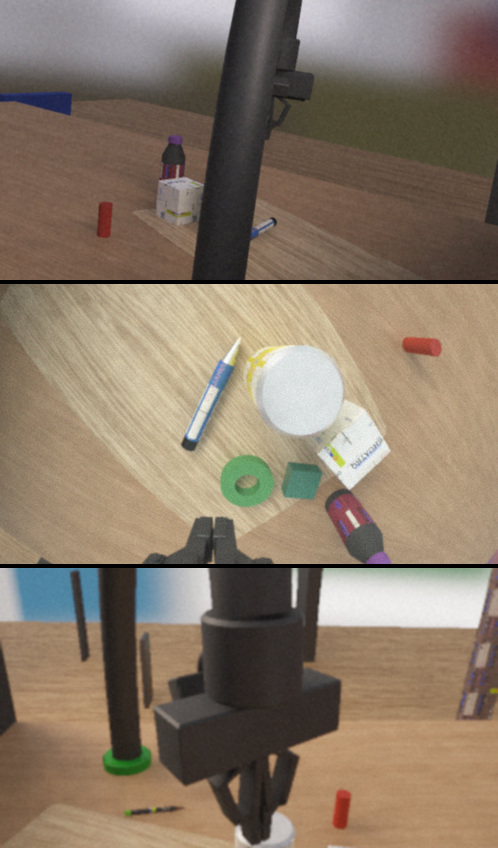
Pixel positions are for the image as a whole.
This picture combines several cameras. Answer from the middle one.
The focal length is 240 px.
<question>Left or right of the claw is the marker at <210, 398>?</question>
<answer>My answer: left.</answer>
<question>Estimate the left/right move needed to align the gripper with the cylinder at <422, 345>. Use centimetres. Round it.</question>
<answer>Roughly 24 centimetres right.</answer>
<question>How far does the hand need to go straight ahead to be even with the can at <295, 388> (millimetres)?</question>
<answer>57 millimetres from the fingertips.</answer>
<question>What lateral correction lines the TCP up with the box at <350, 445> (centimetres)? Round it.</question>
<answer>Best guess: 13 centimetres right.</answer>
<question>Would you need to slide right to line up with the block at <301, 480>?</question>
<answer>Yes.</answer>
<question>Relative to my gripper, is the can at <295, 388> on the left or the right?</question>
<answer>For the can at <295, 388>, it's right.</answer>
